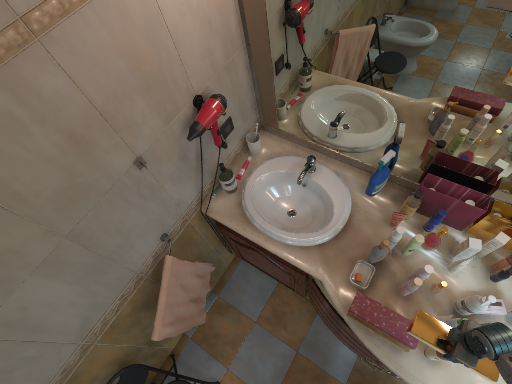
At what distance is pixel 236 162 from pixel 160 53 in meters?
0.788

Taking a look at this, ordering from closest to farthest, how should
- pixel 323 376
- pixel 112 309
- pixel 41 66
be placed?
pixel 41 66 < pixel 112 309 < pixel 323 376

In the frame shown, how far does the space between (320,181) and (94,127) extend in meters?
1.021

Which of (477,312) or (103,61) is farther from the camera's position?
(477,312)

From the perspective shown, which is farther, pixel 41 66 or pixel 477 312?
pixel 477 312

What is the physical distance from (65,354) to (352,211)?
1339mm

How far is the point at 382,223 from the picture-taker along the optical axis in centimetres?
133.5

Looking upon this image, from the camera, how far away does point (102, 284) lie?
3.701 ft

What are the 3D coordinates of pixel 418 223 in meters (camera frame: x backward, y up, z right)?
(-1.311, -0.143, 0.736)

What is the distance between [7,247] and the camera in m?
0.761

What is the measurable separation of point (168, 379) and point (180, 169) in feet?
5.016

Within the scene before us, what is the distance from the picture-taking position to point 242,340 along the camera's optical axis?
1972 mm

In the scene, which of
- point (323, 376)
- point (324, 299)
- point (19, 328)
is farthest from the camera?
point (323, 376)

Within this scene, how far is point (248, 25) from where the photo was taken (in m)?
1.145

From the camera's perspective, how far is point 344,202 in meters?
1.387

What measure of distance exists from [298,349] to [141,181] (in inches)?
60.18

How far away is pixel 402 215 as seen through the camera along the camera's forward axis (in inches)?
48.07

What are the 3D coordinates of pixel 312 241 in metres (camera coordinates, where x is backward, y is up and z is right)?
(-1.323, -0.226, 0.258)

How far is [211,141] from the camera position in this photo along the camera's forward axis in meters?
1.340

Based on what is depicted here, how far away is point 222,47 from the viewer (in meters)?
1.133

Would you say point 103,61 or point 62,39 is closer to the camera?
point 62,39

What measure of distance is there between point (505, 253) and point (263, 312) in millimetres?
1423

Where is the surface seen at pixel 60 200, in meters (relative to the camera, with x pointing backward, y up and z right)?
(-0.831, -0.024, -0.562)
